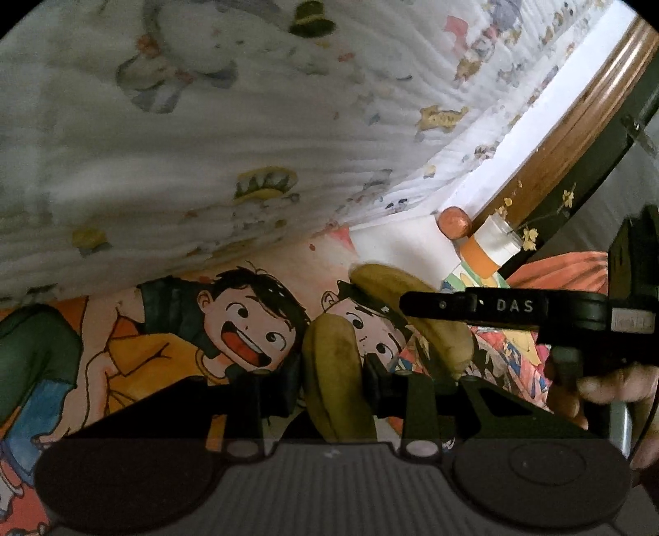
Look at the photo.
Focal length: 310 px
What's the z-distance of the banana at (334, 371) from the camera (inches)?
Estimated at 5.5in.
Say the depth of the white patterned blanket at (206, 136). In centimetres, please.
Estimated at 8.8cm.
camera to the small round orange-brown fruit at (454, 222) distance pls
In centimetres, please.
Roughly 52.7cm.
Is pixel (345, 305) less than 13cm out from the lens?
No
